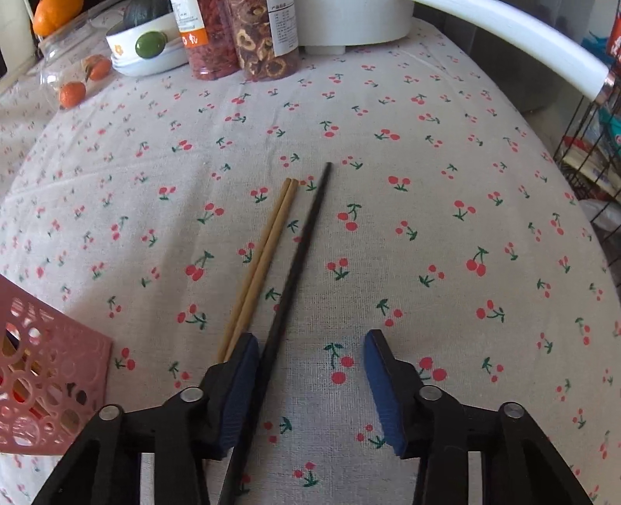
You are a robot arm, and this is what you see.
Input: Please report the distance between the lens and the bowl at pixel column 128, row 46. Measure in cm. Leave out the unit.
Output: 20.4
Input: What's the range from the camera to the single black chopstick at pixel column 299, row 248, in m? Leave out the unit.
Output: 0.150
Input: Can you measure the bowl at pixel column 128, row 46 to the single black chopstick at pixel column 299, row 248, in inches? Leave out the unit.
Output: 12.2
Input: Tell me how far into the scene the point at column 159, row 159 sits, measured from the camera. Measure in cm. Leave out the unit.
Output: 18.8
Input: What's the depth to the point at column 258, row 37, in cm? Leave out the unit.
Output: 18.6
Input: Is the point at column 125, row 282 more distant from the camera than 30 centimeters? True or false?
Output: False
